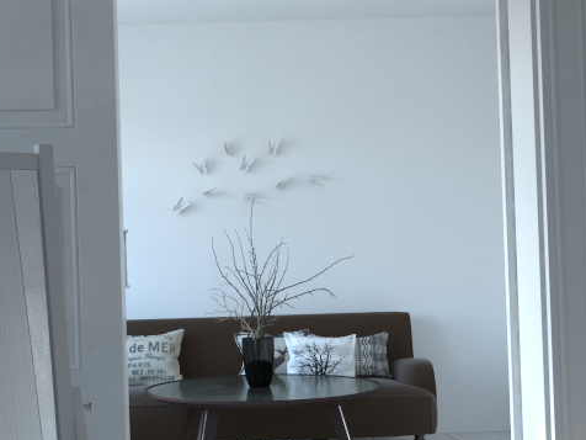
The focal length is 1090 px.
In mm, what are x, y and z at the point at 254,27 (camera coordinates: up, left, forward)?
(1293, 266, 7403)

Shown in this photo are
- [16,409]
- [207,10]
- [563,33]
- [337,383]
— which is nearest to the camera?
[16,409]

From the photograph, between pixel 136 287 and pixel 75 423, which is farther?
pixel 136 287

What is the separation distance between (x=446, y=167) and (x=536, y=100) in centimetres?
407

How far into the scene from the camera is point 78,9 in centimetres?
321

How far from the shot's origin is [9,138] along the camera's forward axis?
10.3 ft

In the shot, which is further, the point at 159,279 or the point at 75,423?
the point at 159,279

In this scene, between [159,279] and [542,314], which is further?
[159,279]

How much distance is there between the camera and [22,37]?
3163 millimetres

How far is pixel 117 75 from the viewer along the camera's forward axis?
3.57 m

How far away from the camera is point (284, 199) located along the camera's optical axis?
738 centimetres

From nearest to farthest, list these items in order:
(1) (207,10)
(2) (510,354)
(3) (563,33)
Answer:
(3) (563,33)
(2) (510,354)
(1) (207,10)

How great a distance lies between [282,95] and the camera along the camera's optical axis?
7410 millimetres

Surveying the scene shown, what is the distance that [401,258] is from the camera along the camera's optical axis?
294 inches

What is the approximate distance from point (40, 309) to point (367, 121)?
5098 mm

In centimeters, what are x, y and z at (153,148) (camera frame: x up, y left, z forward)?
(48, 94, 729)

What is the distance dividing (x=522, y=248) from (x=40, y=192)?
5.49 ft

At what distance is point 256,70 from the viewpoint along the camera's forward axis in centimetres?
739

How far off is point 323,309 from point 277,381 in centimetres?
119

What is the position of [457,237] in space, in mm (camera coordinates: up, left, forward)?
(-118, -1097, 7513)

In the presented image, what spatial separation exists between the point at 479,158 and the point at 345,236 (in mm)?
1049

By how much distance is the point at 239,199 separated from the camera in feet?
24.1

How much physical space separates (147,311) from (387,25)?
2516 millimetres
